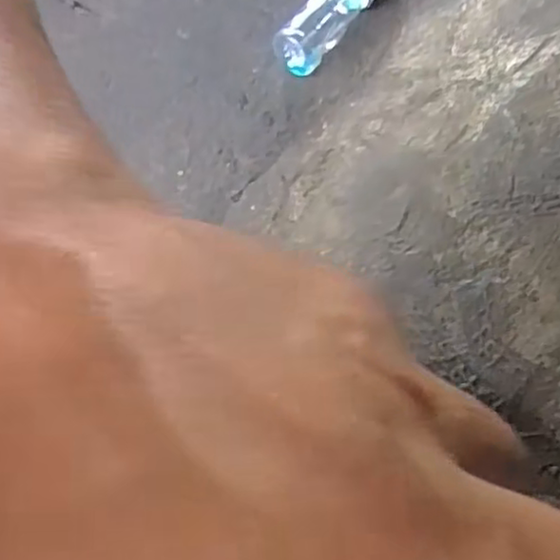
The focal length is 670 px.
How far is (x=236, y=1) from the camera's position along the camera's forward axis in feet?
2.791

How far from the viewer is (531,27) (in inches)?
27.00

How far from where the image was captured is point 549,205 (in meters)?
0.614

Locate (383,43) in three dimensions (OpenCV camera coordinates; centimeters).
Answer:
(11.8, -27.4, 80.1)

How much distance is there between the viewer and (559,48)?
0.661 m

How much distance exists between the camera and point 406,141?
710 mm

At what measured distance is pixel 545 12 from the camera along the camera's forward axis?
686 mm

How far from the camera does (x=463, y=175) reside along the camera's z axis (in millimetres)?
651

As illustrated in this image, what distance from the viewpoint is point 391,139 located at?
2.372 ft

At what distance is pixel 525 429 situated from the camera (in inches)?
22.80

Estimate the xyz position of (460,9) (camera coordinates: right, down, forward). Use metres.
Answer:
(0.192, -0.291, 0.750)
